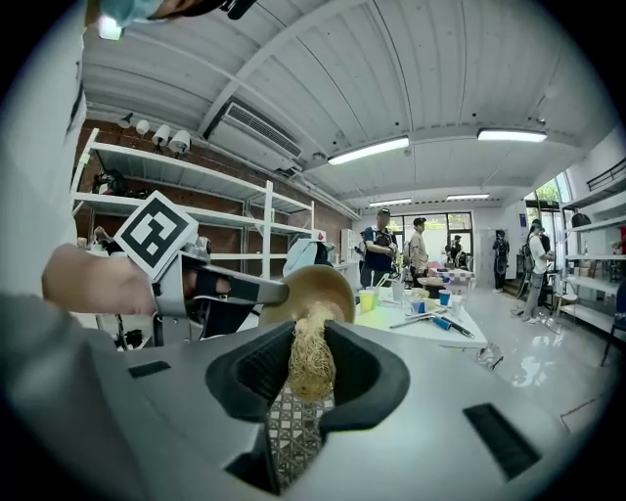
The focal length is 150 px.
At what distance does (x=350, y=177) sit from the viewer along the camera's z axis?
11.015 ft

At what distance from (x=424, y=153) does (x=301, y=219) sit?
2862 mm

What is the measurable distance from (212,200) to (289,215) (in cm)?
152.4

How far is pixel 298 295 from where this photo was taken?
0.184 metres

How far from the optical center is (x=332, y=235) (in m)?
4.520

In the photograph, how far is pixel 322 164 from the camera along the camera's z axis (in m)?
2.563

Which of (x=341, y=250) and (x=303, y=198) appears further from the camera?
(x=341, y=250)

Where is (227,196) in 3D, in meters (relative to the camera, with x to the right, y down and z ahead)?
(-1.236, -0.755, 1.942)

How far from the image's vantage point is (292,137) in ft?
6.760

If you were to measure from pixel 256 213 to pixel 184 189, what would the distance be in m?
1.151

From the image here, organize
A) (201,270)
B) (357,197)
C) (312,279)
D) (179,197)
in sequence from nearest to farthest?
1. (201,270)
2. (312,279)
3. (179,197)
4. (357,197)

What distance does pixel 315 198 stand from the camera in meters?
3.735

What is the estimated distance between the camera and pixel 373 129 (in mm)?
1779

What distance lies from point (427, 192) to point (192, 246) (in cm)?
489.1

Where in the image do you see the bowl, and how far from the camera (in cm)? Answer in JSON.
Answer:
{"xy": [305, 289], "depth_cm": 18.6}

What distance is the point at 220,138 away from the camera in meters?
1.559

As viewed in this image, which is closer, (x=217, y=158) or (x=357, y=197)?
(x=217, y=158)

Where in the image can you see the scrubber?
(311, 357)

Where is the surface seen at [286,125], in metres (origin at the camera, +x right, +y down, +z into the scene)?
(-0.372, -1.796, 1.800)
